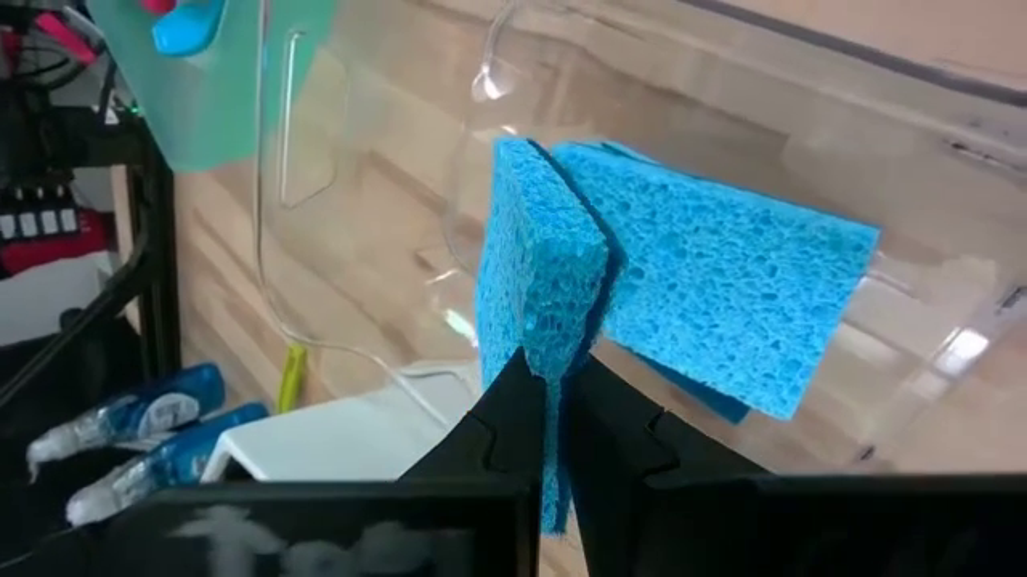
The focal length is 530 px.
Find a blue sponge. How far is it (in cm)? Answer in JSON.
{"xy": [746, 263], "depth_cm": 14.5}
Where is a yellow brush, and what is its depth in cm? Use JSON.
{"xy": [291, 385], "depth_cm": 46.6}
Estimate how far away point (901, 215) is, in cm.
17.3
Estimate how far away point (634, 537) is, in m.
0.064
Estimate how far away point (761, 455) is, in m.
0.221
